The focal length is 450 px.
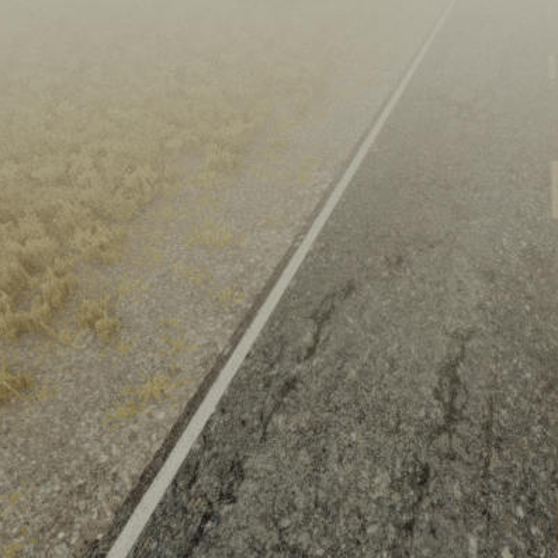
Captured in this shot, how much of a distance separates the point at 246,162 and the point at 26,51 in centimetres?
905

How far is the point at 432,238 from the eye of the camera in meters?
7.80

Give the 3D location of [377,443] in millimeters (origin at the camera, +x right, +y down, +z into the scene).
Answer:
(1018, 1756, 5126)

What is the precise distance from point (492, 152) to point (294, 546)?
885cm

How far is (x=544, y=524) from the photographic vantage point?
4.73 metres

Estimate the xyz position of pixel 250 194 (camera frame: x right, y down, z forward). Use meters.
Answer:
(-0.59, -1.66, 8.73)

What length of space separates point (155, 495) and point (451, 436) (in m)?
3.22

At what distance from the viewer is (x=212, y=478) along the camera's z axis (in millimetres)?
4700

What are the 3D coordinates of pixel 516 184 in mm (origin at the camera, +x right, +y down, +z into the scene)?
(4458, -1830, 9172)

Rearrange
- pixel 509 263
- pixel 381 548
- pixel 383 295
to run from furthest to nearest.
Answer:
pixel 509 263 → pixel 383 295 → pixel 381 548

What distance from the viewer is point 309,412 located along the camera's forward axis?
17.5ft

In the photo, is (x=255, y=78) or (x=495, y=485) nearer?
(x=495, y=485)

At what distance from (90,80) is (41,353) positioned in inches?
362

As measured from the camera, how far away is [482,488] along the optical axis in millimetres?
4907

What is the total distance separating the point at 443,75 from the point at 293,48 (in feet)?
15.5

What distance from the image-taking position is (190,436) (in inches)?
197

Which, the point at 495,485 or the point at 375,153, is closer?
the point at 495,485

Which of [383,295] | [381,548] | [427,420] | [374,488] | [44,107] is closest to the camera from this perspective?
[381,548]

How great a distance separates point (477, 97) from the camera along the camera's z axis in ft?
40.1

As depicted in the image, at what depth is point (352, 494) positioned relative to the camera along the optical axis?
472 cm

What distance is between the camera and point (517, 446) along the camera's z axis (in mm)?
5278

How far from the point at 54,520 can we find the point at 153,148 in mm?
6768

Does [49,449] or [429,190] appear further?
[429,190]
